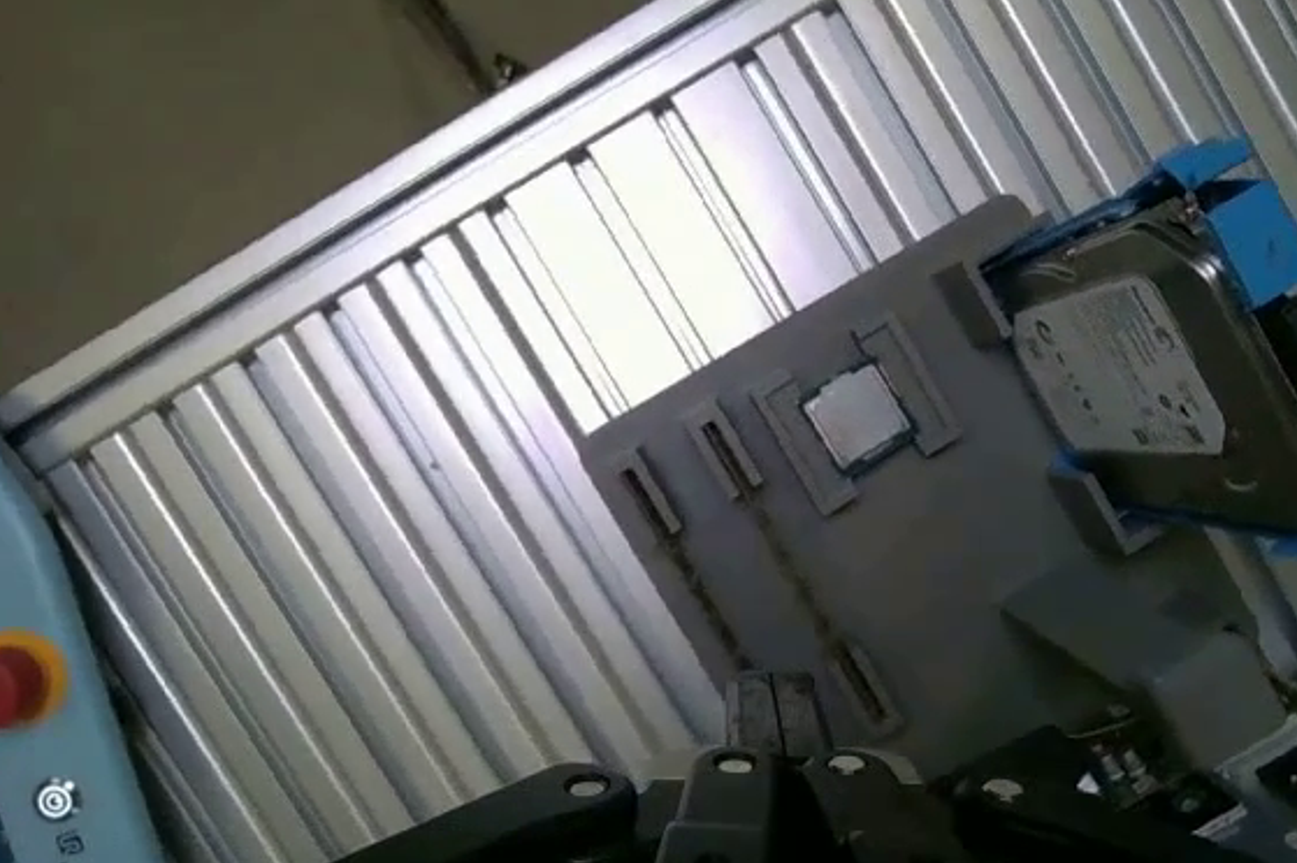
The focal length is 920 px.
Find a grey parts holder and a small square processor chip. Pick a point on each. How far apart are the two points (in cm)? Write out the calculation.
Grey parts holder: at (936, 583), depth ~ 37.1 cm
Small square processor chip: at (854, 418), depth ~ 35.7 cm
Gap in the image plane ~ 7.5 cm
Depth gap = 37.1 - 35.7 = 1.4 cm
Straight-line distance = sqrt(gap in the image plane**2 + depth gap**2) = sqrt(7.5**2 + 1.4**2) = 7.6 cm
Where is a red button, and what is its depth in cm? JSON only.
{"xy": [8, 685], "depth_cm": 32.7}
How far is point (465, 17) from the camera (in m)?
1.05
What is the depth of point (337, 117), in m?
1.08
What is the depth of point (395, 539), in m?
0.38
